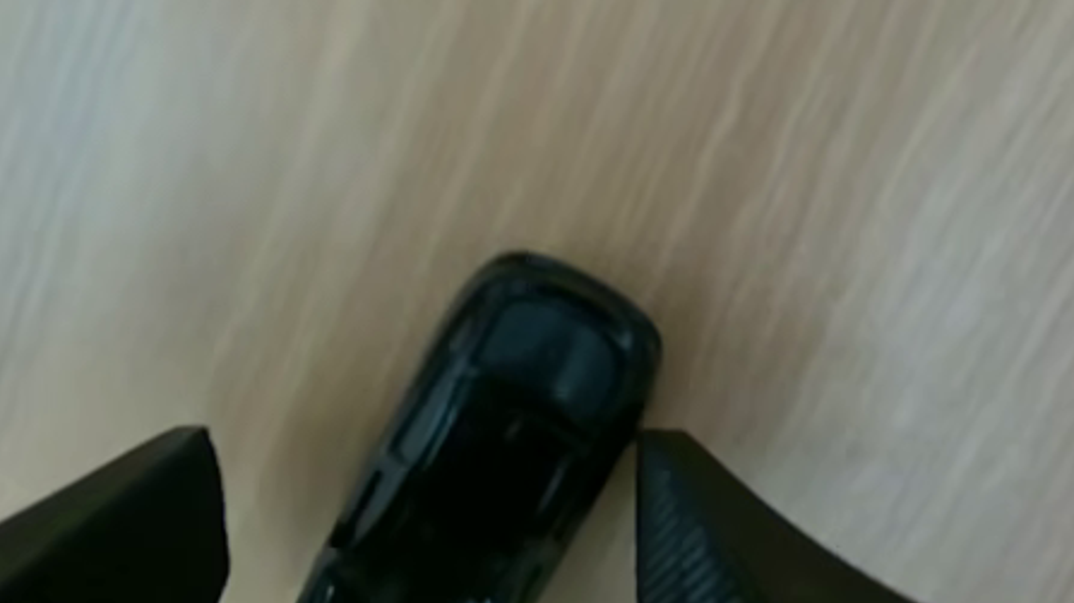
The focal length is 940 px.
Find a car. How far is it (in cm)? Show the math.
Location: (484, 512)
Endpoints: (381, 446), (563, 549)
Span in the image = √((563 − 381)² + (549 − 446)²) = 209 px
True span ≈ 2.7 cm
Depth = focal length × true span ÷ span in the image = 940 × 2.7 ÷ 209 = 12.1 cm
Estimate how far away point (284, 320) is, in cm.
13.5
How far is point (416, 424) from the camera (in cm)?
12.1
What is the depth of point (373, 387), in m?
0.14
